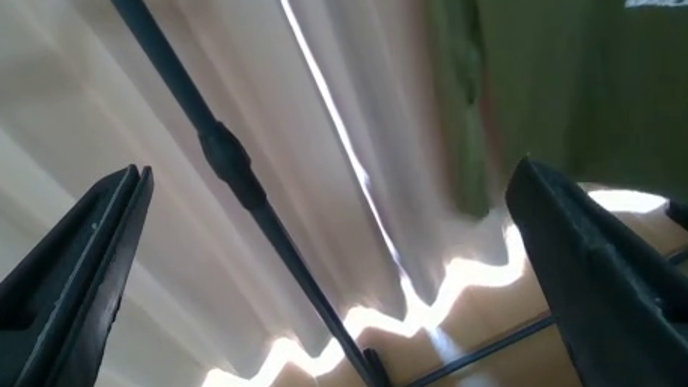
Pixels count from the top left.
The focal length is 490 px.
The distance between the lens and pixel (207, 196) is 746mm.
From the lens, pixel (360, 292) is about 1082mm away.
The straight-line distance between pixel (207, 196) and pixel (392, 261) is 418mm.
